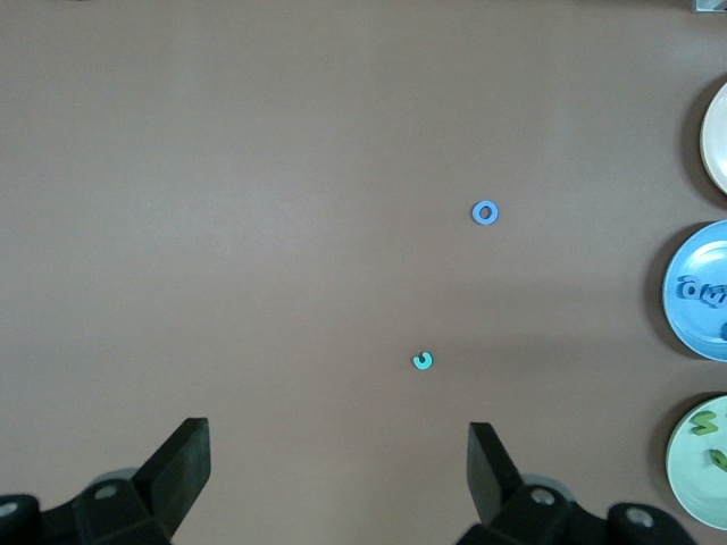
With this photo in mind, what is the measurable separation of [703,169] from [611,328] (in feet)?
0.836

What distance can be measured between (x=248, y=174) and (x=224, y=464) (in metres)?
0.423

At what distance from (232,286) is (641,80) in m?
0.638

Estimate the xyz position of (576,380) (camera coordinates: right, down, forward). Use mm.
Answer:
(301, 149, 630)

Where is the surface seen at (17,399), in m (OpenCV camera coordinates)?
(-0.511, 0.178, 0.638)

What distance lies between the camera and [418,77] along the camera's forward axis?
0.605 metres

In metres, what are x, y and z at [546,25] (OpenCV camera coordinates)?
(0.247, -0.346, 0.599)

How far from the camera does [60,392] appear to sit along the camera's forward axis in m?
0.637

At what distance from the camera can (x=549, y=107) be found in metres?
0.606

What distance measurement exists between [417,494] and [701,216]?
56.7 cm

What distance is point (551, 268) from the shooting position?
62.0 cm

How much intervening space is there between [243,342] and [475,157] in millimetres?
418

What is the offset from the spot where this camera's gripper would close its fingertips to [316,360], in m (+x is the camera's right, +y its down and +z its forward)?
(-0.062, 0.057, 0.466)

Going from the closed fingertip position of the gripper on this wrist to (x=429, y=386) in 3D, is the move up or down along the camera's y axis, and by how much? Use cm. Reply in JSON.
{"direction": "down", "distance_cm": 9.5}

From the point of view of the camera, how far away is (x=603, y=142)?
1.995ft

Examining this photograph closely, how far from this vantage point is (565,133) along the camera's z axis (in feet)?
1.995

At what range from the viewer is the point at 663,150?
1.996ft

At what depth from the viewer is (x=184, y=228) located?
2.035ft

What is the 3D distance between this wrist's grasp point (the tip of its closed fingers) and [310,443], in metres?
0.512

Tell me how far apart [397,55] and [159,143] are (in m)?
0.353

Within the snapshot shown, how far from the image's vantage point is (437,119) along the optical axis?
608 mm

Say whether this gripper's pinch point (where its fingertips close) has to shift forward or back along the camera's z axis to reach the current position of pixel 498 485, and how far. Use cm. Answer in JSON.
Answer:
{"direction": "back", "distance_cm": 4.9}
